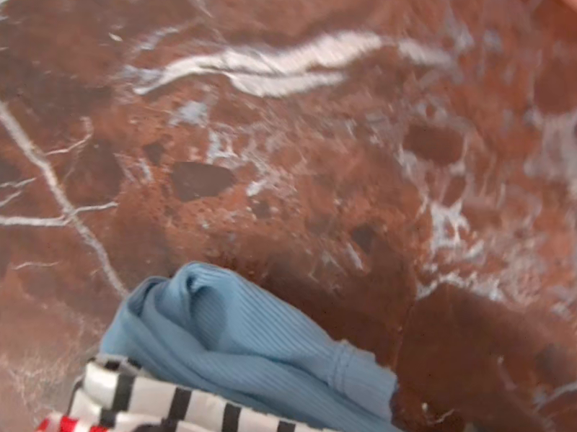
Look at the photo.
Please, the length of the plain blue garment at x=240, y=338?
Answer: 98 mm
